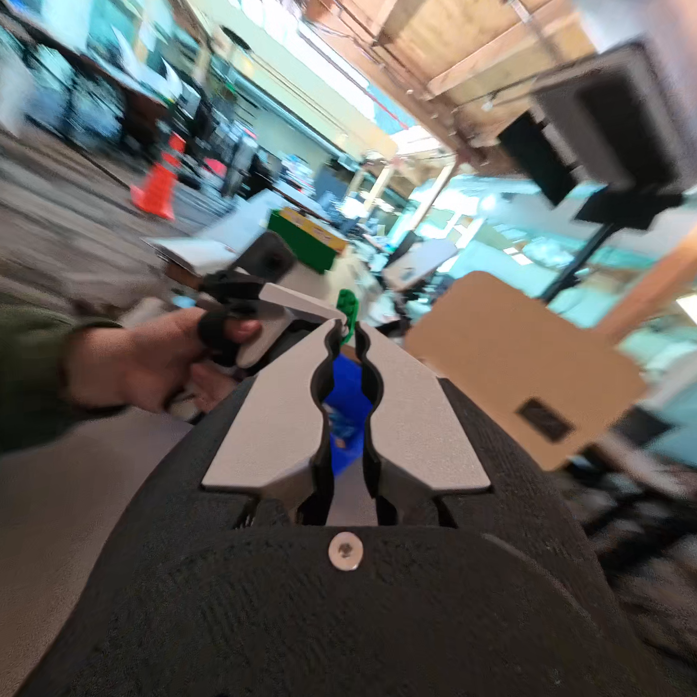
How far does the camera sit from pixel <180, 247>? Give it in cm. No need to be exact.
57 cm
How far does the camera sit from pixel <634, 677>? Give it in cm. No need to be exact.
4 cm
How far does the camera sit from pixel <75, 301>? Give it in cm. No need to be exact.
138 cm
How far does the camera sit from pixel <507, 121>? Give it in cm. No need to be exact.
472 cm
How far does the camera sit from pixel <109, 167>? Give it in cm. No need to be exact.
300 cm
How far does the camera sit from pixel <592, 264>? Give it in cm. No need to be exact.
434 cm
